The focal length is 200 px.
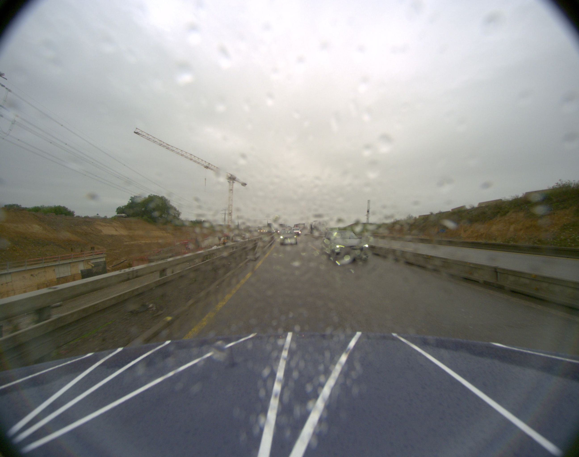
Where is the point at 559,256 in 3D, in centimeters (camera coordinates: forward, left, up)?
(925, -1223, -118)

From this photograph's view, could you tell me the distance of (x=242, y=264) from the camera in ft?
30.5

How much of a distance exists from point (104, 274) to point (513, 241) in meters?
60.1

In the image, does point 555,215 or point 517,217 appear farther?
point 517,217

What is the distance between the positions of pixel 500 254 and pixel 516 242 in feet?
23.9

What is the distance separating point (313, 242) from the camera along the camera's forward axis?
23.3 metres

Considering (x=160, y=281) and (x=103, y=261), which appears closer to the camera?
(x=160, y=281)

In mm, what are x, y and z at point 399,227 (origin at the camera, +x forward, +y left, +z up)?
(37291, -19957, 672)

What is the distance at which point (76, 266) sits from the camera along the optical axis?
35.5 m

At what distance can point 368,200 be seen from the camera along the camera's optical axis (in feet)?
250

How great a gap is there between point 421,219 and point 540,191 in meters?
17.6

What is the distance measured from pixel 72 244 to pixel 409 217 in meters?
78.0

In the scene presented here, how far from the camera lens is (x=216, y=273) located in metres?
7.53

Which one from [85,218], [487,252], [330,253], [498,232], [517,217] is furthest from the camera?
[85,218]

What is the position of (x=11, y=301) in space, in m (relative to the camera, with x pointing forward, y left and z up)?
(26.91, 36.96, -9.31)

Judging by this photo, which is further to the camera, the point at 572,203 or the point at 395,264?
the point at 572,203

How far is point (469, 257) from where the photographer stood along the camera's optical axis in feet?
34.1

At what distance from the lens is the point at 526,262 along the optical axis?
8.81 m

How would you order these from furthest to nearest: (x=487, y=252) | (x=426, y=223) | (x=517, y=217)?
(x=426, y=223) → (x=517, y=217) → (x=487, y=252)

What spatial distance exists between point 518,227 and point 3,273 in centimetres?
5704

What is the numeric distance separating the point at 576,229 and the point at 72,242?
3230 inches

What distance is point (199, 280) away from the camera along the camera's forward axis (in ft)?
16.7

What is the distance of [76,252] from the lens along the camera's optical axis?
39958mm
